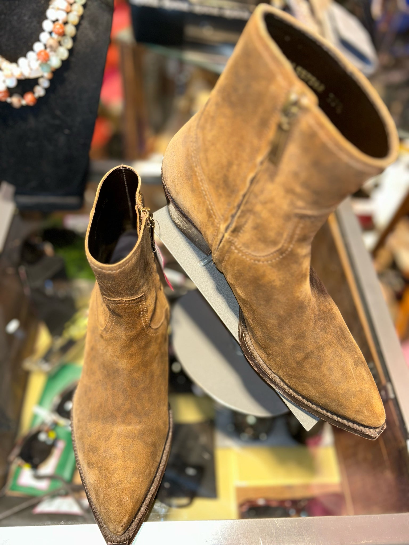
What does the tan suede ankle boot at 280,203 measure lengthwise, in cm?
~25.3 cm
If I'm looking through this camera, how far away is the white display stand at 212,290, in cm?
~40.4 cm
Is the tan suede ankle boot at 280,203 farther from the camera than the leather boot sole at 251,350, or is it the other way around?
The leather boot sole
